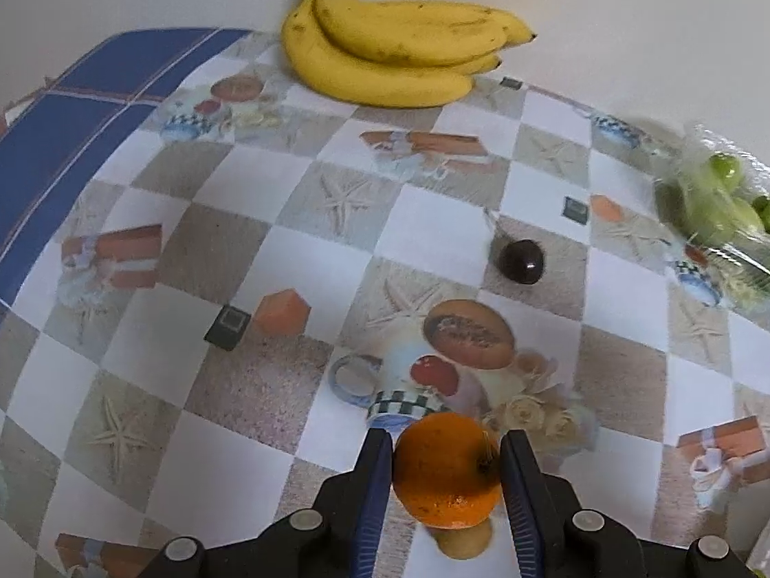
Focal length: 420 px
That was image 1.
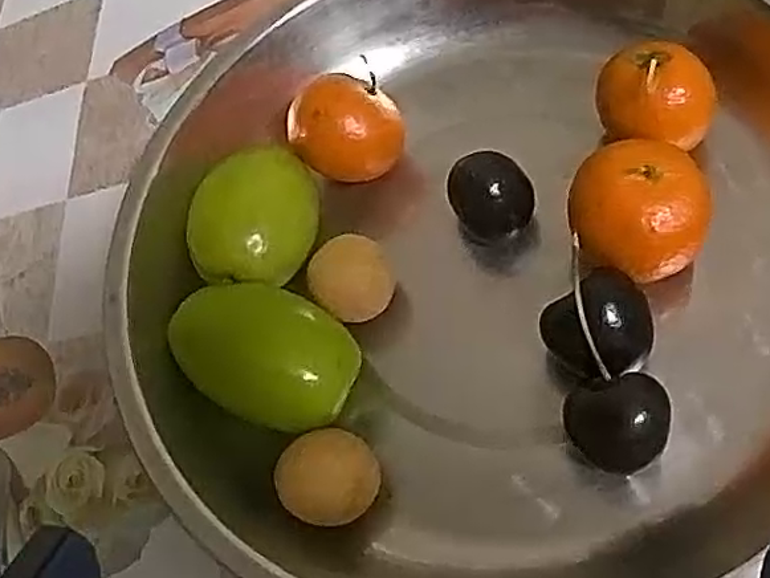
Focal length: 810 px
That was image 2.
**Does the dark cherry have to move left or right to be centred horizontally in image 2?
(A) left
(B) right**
A

